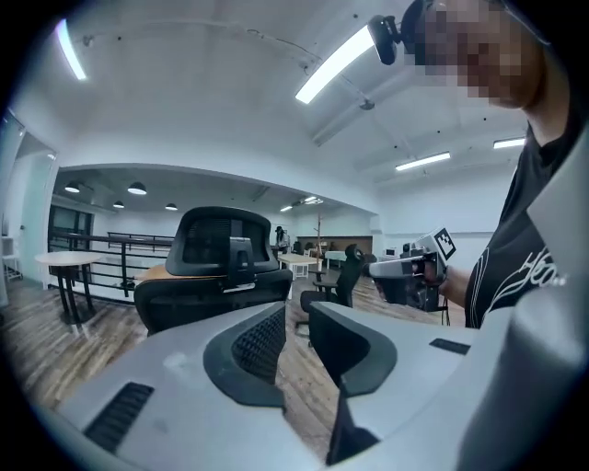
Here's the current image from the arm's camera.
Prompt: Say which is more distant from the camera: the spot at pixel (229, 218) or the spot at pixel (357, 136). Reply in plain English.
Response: The spot at pixel (357, 136).

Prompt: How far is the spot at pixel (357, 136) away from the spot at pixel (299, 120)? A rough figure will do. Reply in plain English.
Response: Just about 1.3 m.

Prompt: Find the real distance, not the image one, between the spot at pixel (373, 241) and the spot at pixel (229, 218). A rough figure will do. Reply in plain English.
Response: About 5.0 m.

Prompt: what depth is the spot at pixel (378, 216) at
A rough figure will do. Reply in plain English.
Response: Depth: 4.3 m.

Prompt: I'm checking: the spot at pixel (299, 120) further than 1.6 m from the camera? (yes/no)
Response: Yes.

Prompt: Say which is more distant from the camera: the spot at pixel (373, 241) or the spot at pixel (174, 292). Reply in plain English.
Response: The spot at pixel (373, 241) lies farther out.

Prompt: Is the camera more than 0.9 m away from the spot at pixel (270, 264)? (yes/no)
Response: No.

